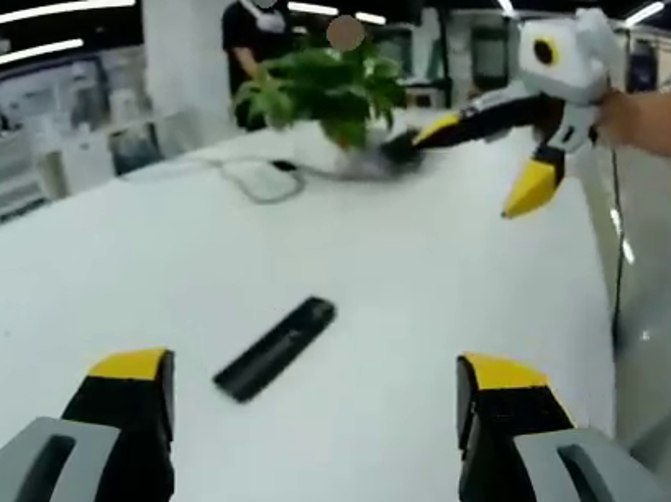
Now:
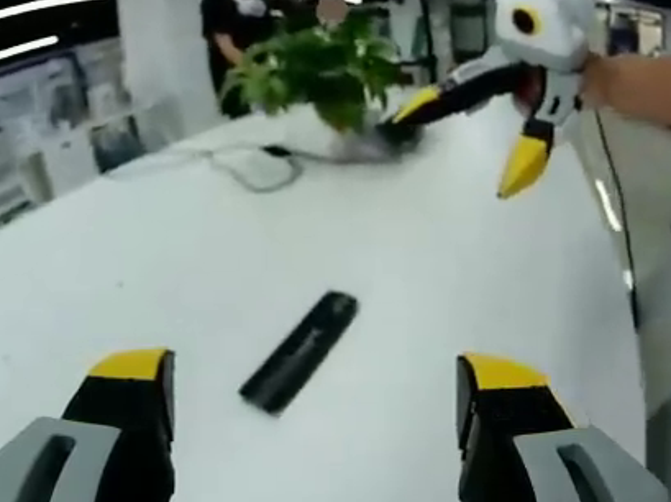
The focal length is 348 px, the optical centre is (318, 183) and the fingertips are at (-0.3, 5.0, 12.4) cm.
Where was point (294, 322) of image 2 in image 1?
[273, 323]
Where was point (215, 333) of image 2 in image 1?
[202, 328]
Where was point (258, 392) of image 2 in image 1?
[231, 382]
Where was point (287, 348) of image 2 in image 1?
[263, 345]
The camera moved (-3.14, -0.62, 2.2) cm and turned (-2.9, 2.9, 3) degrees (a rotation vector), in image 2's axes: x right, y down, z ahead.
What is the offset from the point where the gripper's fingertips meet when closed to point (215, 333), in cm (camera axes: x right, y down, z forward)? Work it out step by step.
Match in image 1: (202, 328)
Lens distortion: too large to triangulate
Estimated depth ≈ 32.0 cm
Right of the camera ≈ -10.5 cm
Down from the camera ≈ 15.3 cm
Offset = (right, down, depth) − fingertips = (-10.5, 15.3, 32.0) − (-0.3, 5.0, 12.4) = (-10.2, 10.3, 19.6) cm
Between the fingers? no
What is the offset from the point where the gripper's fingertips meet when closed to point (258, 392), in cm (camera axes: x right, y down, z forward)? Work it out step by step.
Match in image 1: (231, 382)
Lens distortion: too large to triangulate
Estimated depth ≈ 24.2 cm
Right of the camera ≈ -4.9 cm
Down from the camera ≈ 16.9 cm
Offset = (right, down, depth) − fingertips = (-4.9, 16.9, 24.2) − (-0.3, 5.0, 12.4) = (-4.6, 11.9, 11.8) cm
Between the fingers? no
